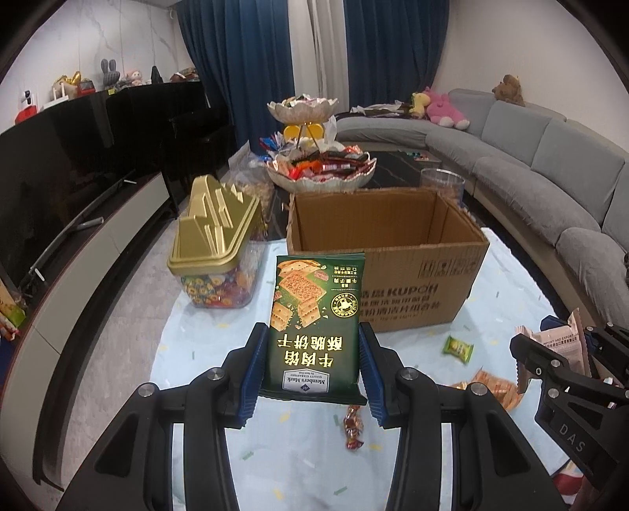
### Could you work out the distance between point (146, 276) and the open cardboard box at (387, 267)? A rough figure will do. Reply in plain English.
Estimated: 1339 millimeters.

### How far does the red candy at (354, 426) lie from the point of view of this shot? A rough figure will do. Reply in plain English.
The camera is 219 millimeters from the red candy at (354, 426).

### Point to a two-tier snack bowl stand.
(314, 165)

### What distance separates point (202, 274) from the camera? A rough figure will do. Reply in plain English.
Close to 335 millimeters.

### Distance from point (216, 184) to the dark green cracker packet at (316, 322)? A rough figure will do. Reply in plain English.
330 millimeters

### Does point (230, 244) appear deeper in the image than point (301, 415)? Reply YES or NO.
YES.

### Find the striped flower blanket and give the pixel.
I can't find the striped flower blanket in this picture.

